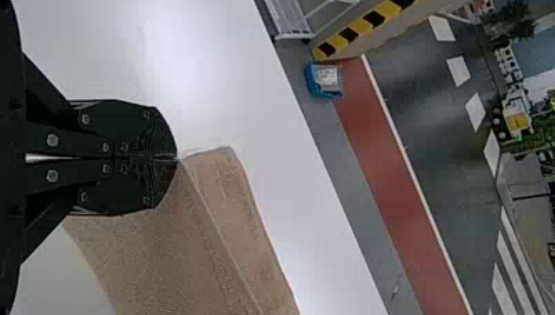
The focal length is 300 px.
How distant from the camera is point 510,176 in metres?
6.441

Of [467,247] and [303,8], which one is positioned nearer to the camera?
[303,8]

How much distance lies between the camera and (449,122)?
451.8cm

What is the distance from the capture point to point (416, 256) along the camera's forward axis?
8.078ft

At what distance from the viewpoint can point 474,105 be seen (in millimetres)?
6322

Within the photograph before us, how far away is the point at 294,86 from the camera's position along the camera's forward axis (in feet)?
6.330

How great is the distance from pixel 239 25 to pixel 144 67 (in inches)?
7.83

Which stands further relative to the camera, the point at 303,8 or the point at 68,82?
the point at 303,8

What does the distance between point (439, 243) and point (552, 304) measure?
4709 mm

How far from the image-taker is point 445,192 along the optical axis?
3.457 metres

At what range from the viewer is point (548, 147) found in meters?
6.671

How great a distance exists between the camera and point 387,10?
1.809m

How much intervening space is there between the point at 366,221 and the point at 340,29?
1.316 meters

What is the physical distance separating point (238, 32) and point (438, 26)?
22.889 ft

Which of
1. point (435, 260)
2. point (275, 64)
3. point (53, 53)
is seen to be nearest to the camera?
point (53, 53)

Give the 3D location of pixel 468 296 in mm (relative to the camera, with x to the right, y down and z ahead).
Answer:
(1965, 1427, 3049)

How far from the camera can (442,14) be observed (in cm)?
674.6

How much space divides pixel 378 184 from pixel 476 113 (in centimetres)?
534.6

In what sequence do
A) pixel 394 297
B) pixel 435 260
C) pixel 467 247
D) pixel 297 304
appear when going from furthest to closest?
pixel 467 247 → pixel 435 260 → pixel 394 297 → pixel 297 304

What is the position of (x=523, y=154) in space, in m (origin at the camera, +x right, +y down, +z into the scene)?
(5.783, -0.082, 6.966)

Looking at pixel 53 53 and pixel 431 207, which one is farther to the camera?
pixel 431 207

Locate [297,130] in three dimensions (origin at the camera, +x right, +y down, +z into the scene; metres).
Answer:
(0.034, -0.046, 0.515)

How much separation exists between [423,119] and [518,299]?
3135 millimetres
